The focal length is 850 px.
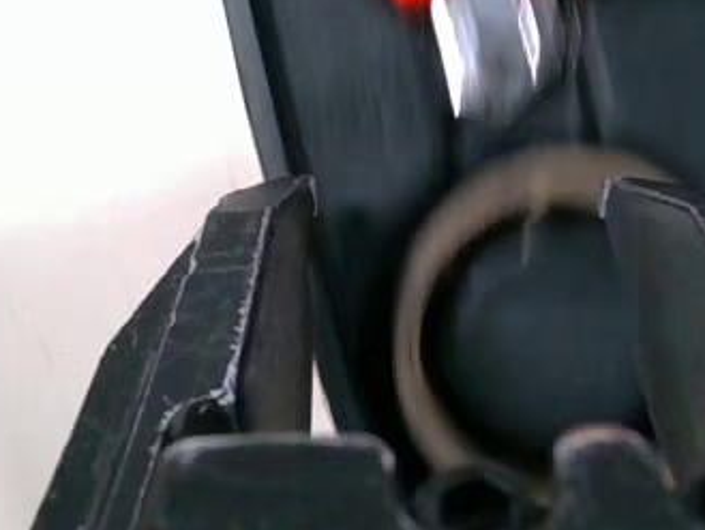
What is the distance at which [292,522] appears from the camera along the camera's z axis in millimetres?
57

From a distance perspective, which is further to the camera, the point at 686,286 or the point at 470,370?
the point at 470,370

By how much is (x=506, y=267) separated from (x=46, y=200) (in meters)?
0.078

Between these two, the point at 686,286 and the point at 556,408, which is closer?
the point at 686,286

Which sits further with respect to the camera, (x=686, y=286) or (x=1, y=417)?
(x=1, y=417)

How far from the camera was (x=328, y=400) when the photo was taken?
131 mm

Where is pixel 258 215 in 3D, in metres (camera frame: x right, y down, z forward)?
(-0.010, -0.006, 0.092)

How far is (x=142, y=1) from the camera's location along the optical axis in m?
0.143

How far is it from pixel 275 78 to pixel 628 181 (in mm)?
54

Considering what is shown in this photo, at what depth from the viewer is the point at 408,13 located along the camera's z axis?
122 mm

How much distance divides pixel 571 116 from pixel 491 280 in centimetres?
2.7

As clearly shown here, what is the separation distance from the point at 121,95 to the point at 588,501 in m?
0.111

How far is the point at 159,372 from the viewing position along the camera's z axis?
6.7 cm

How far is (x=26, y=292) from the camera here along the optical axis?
14.6 cm

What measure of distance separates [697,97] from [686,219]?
1.70 inches

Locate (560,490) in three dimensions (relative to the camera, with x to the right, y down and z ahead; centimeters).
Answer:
(1.4, 1.5, 5.8)

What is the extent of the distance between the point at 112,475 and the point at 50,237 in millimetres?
92

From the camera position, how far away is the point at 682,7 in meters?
0.118

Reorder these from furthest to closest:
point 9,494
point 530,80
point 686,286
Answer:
1. point 9,494
2. point 530,80
3. point 686,286

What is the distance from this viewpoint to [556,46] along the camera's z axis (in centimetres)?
11.5

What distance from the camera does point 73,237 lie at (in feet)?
0.474

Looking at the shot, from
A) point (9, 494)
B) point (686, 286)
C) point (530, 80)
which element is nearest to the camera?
point (686, 286)

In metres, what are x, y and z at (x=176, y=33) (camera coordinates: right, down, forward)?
(-0.030, -0.039, 0.142)
